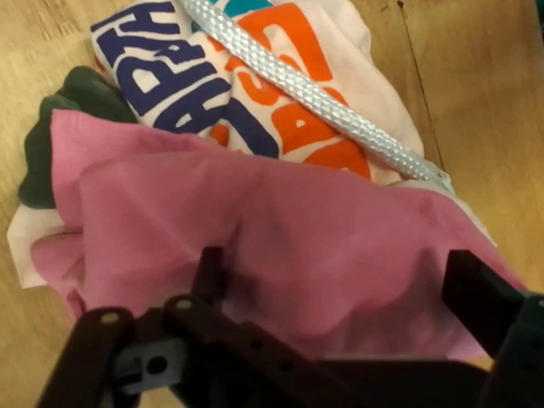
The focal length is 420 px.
Q: Checking: how far is pixel (226, 26) from my camera right now (millimeters)? Roughly is fine.
A: 220 millimeters or so.
Q: Find the depth of pixel (34, 189). [millimeters] Roughly is fine.
A: I'd say 221 millimeters.
Q: what depth is pixel (476, 90) at
[millimeters] Roughly is fine.
A: Looks like 367 millimeters.
Q: What's the depth to pixel (97, 33) (millimeters)? Roughly is fine.
A: Depth: 222 millimeters.
